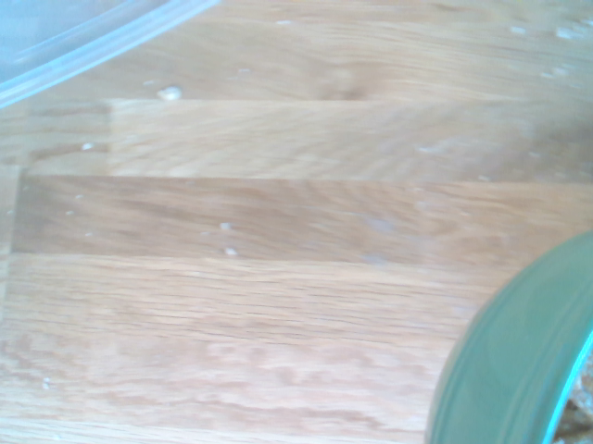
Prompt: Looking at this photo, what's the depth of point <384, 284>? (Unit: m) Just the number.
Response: 0.324

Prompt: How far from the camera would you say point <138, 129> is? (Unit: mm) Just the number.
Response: 353

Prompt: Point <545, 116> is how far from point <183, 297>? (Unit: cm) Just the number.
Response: 23.7

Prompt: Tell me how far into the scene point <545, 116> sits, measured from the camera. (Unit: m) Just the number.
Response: 0.329

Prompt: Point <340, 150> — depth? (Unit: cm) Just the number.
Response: 33.8

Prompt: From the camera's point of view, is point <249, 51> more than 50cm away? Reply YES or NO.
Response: NO

